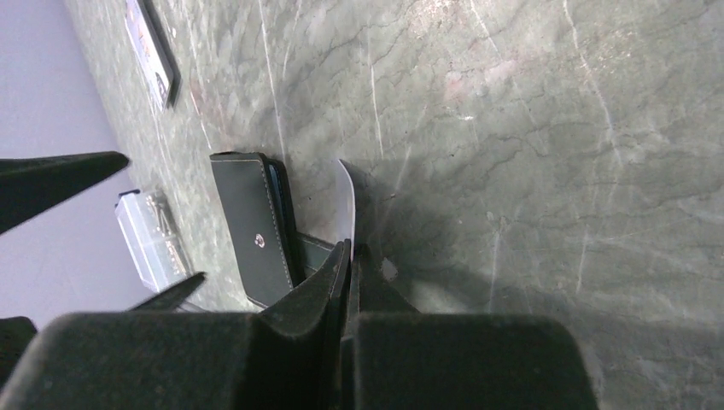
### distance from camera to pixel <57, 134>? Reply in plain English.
Its depth is about 650 mm.

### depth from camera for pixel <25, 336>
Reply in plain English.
174 mm, roughly.

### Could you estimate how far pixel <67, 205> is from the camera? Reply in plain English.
647 mm, roughly.

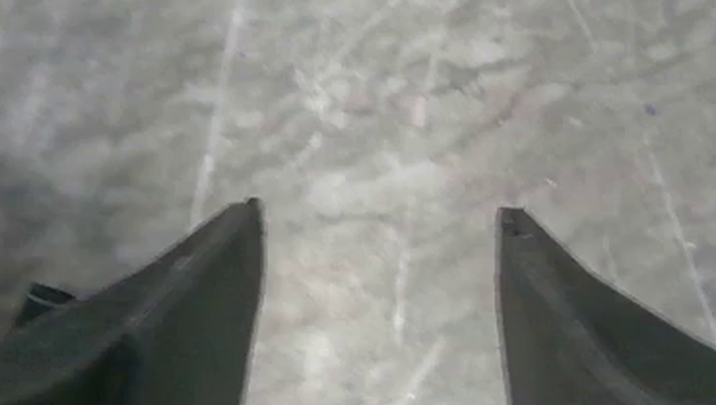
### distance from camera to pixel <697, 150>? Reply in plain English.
Its depth is about 262 mm.

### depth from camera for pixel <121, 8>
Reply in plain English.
317 mm, roughly.

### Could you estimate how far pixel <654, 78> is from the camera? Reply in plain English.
267 mm, roughly.

